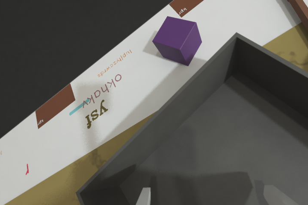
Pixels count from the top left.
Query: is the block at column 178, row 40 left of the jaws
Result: yes
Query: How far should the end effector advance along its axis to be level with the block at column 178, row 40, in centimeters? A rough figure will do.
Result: 7 cm
